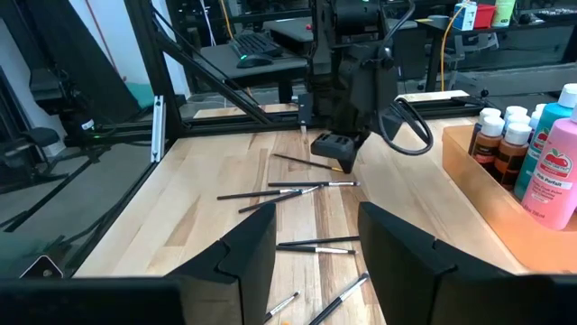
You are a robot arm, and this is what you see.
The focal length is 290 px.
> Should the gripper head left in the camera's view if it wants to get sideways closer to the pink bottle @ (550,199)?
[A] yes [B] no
[B] no
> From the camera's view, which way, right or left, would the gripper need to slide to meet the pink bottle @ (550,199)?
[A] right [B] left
[A] right
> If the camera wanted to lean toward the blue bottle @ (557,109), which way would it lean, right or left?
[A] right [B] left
[A] right
